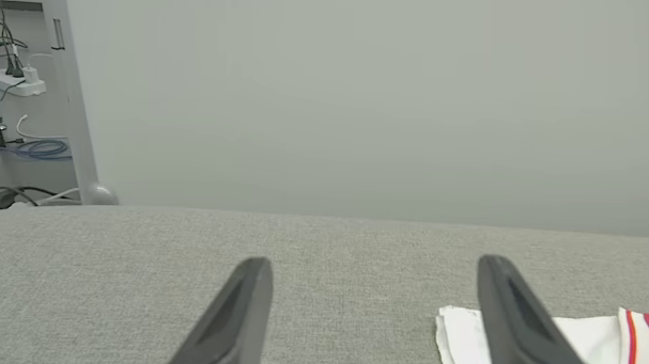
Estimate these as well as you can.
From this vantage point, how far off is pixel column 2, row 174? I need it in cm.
I'd estimate 126.5 cm.
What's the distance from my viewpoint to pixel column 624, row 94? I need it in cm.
That's 61.0 cm.
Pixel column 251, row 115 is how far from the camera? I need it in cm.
66.0 cm, roughly.
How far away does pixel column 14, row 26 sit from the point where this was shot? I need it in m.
2.341 m.
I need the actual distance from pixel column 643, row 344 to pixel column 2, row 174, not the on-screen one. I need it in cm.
Close to 136.3 cm.
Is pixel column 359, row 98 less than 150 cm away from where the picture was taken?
yes
